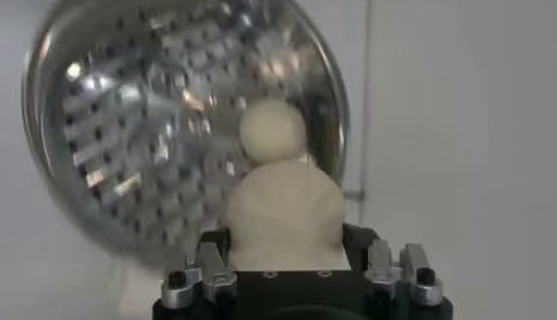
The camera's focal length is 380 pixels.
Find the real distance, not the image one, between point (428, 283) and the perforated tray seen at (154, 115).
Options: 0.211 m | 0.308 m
0.308 m
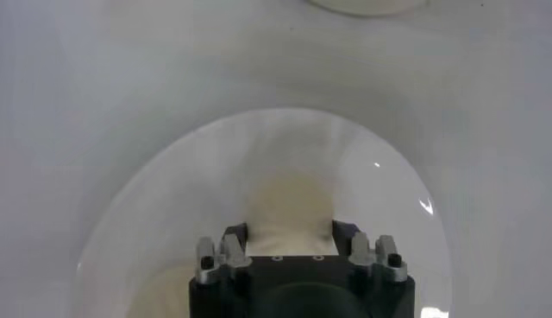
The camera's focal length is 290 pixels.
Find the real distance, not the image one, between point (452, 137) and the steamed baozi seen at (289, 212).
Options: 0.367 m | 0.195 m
0.195 m
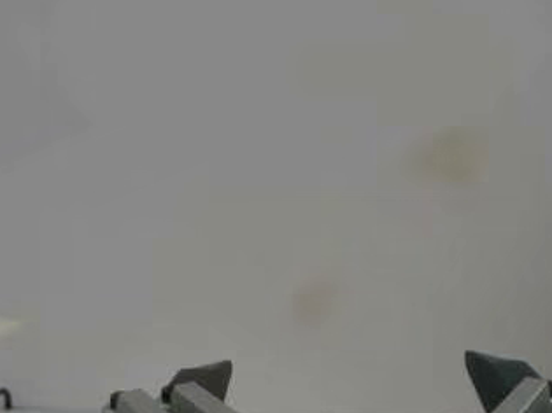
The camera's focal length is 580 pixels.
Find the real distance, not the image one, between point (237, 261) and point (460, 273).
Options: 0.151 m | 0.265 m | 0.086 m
0.265 m
